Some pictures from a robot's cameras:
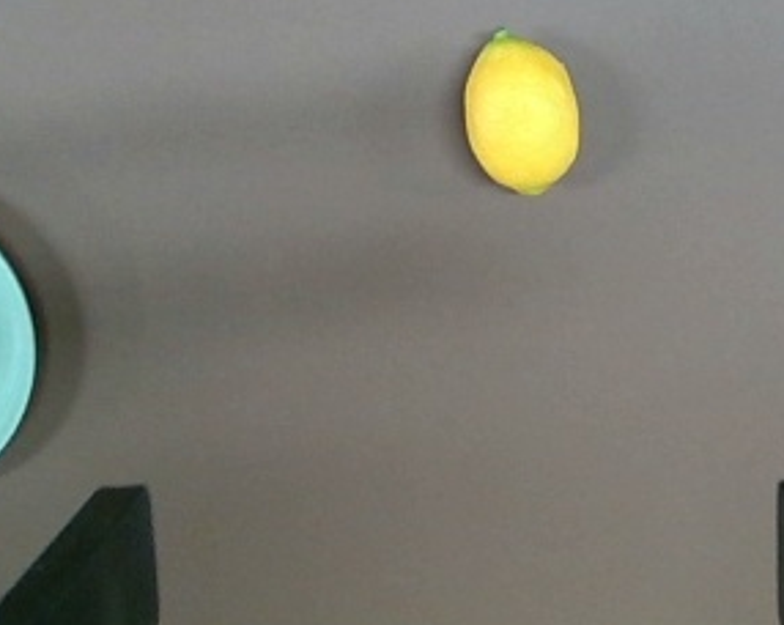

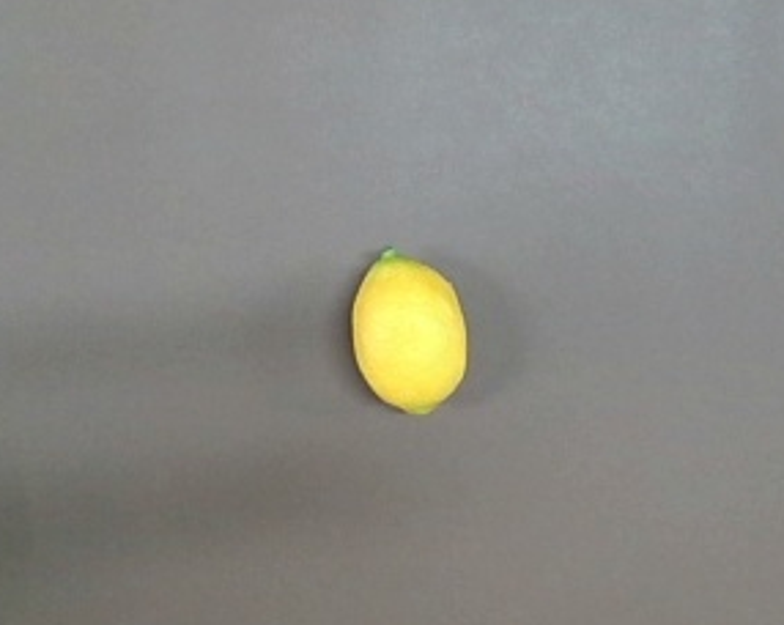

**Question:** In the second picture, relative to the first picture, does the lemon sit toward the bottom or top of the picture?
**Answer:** bottom

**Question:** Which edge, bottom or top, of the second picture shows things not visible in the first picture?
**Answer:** top

